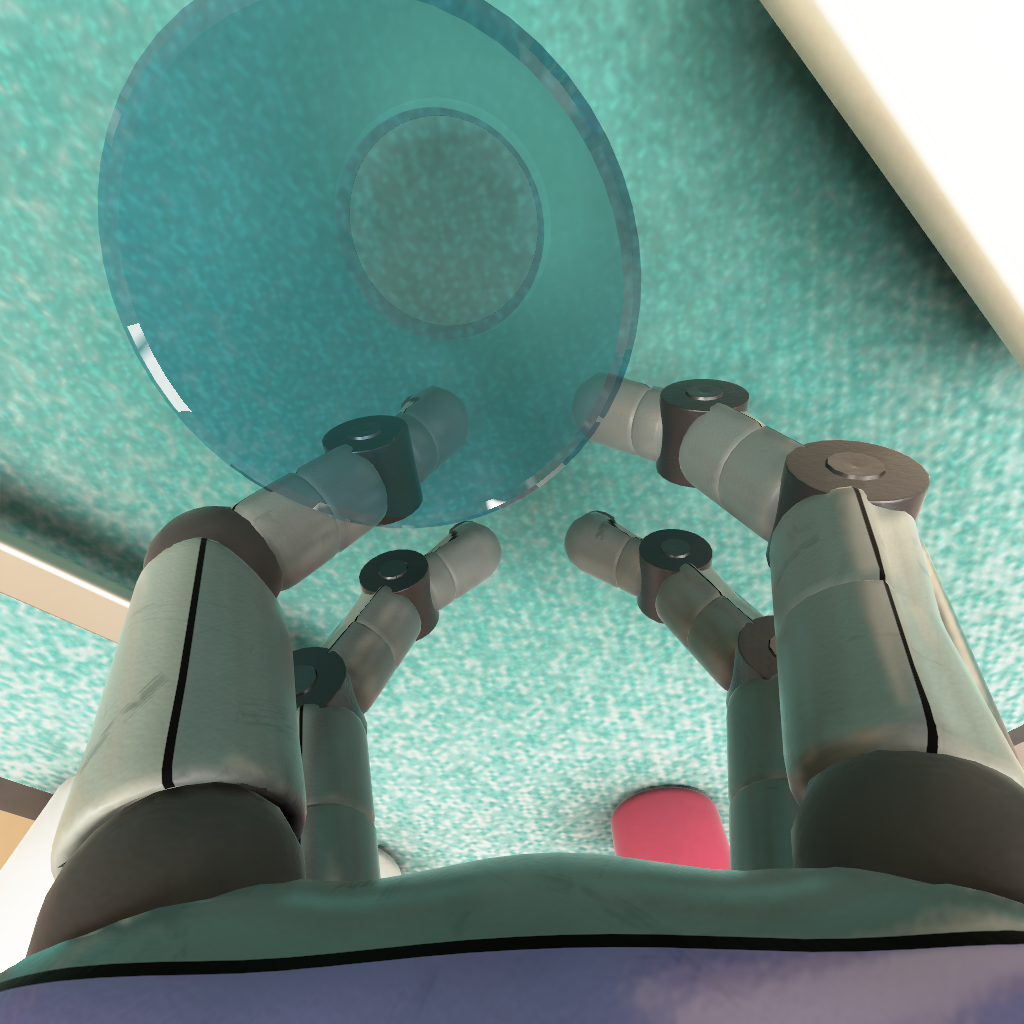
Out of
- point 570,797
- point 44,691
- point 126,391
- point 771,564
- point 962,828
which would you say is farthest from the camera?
point 570,797

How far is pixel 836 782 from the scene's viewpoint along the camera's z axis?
1.74 inches

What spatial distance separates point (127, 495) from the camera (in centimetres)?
17.0

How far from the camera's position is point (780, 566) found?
0.230ft

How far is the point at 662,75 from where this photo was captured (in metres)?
0.12

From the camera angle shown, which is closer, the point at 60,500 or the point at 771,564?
the point at 771,564

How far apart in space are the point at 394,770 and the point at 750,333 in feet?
0.74

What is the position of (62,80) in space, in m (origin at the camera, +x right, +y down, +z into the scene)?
(-0.093, -0.090, 0.115)

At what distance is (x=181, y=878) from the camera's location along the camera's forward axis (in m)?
0.04

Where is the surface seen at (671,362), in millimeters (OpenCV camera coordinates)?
(43, -40, 149)

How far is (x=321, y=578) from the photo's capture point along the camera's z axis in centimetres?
18.9

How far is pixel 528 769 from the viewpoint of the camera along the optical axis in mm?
251

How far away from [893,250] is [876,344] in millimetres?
23

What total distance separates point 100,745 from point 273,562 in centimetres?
3.6

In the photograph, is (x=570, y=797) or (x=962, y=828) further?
(x=570, y=797)

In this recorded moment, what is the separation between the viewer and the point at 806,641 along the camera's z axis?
57mm

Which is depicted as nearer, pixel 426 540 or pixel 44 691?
pixel 426 540

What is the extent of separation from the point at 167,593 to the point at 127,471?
0.414 ft

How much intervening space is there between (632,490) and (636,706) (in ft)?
0.34

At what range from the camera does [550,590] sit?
0.19 metres

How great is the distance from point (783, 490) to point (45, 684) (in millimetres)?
271

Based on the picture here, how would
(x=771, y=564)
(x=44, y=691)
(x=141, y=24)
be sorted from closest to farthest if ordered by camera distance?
(x=771, y=564) → (x=141, y=24) → (x=44, y=691)

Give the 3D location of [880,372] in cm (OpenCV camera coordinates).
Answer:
(10.0, -3.8, 15.1)
